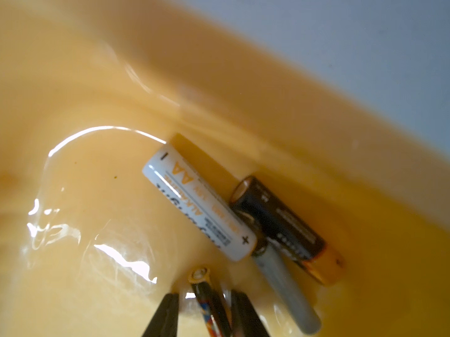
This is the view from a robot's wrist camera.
What is the true 3D distance from the slim multi-coloured battery at pixel column 213, row 317 to the white AA battery at pixel column 199, row 201?
Close to 4.3 cm.
what is distance of the grey slim battery at pixel column 286, row 291 to the camera
Estimated at 8.3 cm.
What length does the black-and-gold battery at pixel column 285, row 229 have?
Roughly 5.1 cm.
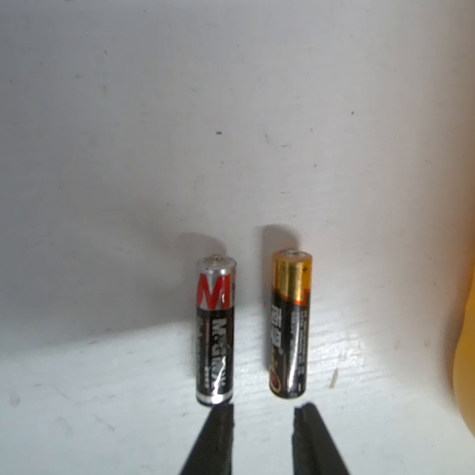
What is the true 3D distance from the black-gold battery at pixel column 290, row 323 to the black-red battery at pixel column 214, row 330?
Close to 2.6 cm.
what is distance of the black-gold battery at pixel column 290, row 323 to the camera
Estimated at 11.6 cm.
What length does the black-gold battery at pixel column 290, row 323 have?
Roughly 5.0 cm.
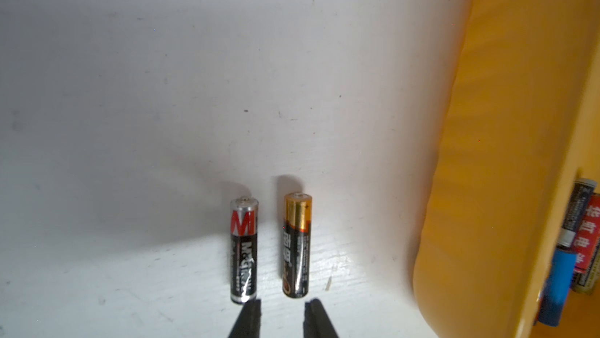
What is the true 3D distance from the black-and-silver battery at pixel column 243, row 255 to the yellow storage box at pixel column 486, row 183?
Close to 10.9 cm.
what is distance of the yellow storage box to the camera
Estimated at 10.1 cm.
What length does the gold-and-black battery at pixel column 296, row 246 have?
Roughly 5.1 cm.
